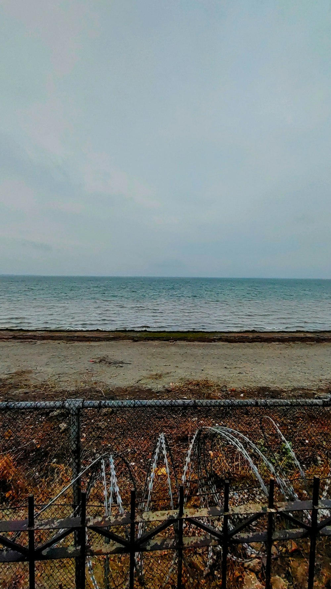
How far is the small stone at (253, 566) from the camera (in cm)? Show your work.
Opposite edges: (244, 565), (262, 565)
Physical size ~ 16.0 cm
Size in the image = 262 - 244 = 18 px
Focal length ~ 260 px
Distance from the camera = focal length * physical size / size in the image = 260 * 16.0 / 18 = 231.1 cm
